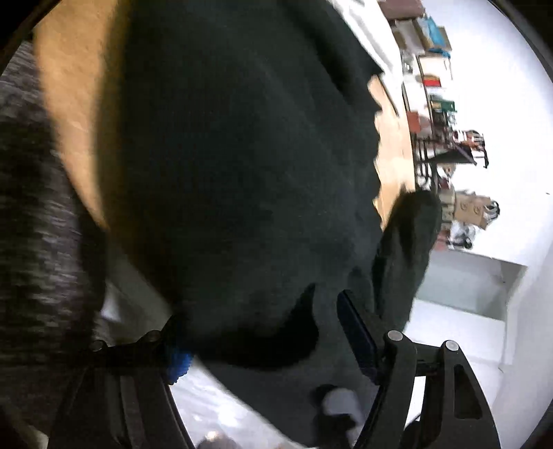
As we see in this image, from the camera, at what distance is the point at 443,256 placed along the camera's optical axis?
3389 millimetres

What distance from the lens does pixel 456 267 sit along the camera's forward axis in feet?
10.356

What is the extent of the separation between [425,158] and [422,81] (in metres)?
0.871

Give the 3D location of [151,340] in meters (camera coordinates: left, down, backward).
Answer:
(0.049, 0.043, -0.068)

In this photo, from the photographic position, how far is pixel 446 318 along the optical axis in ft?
9.234

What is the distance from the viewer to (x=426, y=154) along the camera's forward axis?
1.707 metres

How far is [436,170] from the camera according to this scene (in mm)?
1815

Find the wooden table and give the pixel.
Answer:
(66, 104)

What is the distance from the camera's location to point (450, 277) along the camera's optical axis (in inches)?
127.28

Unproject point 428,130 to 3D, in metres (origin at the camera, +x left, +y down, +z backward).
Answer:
(-1.596, -1.085, -1.586)

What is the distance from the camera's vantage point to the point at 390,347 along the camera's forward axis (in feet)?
0.221

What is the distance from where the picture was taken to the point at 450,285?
10.534ft

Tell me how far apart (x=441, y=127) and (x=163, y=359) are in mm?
2459

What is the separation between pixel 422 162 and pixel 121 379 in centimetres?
247.6

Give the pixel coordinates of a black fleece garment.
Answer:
(242, 155)
